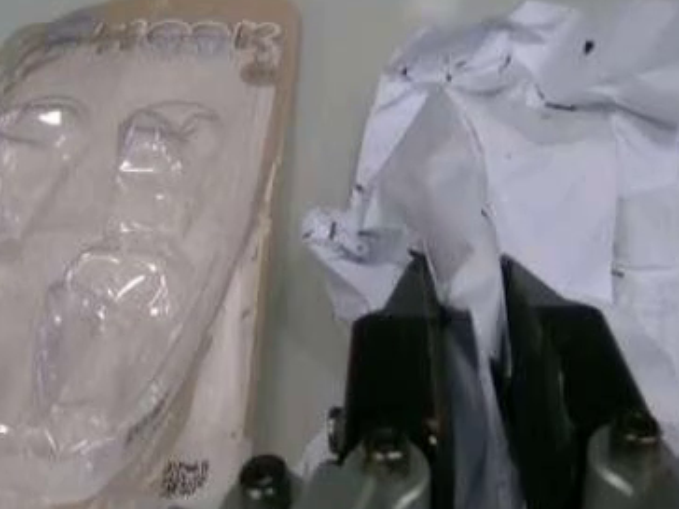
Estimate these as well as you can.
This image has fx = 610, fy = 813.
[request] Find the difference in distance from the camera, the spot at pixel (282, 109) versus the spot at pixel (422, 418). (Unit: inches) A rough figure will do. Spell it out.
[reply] four inches
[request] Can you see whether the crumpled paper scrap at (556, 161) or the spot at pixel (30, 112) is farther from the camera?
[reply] the spot at pixel (30, 112)
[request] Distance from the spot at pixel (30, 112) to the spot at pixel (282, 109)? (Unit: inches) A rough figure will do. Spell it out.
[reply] three inches
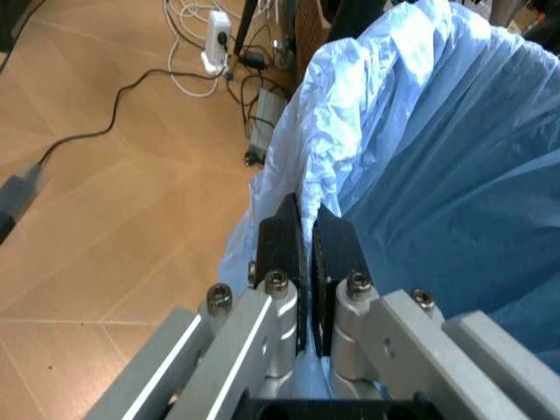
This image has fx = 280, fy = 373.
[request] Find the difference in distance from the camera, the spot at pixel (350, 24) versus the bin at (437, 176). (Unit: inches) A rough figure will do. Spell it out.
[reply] five inches
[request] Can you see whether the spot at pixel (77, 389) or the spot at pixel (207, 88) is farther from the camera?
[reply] the spot at pixel (207, 88)
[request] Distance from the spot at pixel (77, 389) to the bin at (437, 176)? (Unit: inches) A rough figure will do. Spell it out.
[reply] twenty-seven inches
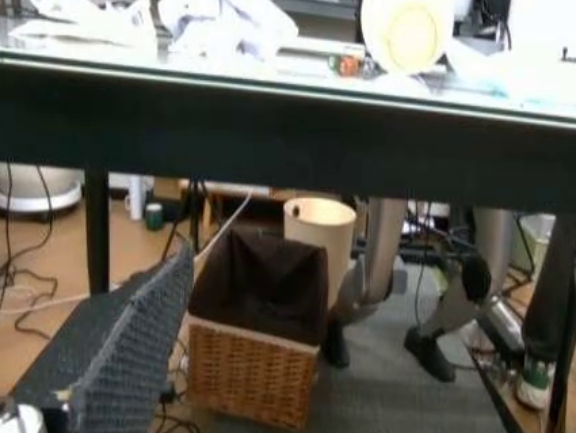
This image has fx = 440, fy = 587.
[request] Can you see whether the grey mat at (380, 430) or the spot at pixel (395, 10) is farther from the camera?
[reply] the grey mat at (380, 430)
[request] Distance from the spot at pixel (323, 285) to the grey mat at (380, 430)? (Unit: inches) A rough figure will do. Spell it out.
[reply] thirteen inches
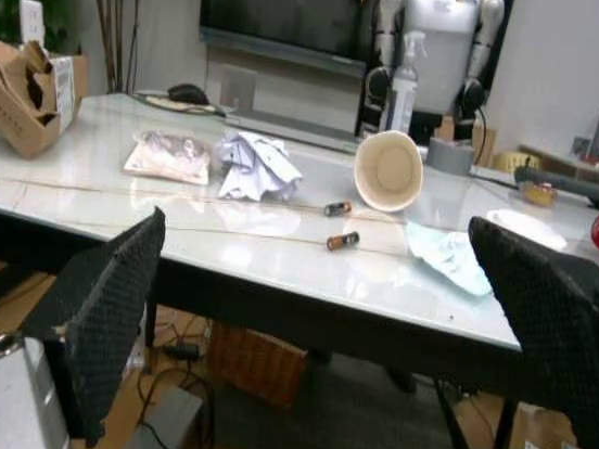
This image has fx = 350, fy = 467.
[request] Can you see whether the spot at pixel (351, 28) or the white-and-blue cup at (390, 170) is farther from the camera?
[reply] the spot at pixel (351, 28)
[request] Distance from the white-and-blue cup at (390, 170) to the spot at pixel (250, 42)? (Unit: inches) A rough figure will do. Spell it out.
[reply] eighty-two inches
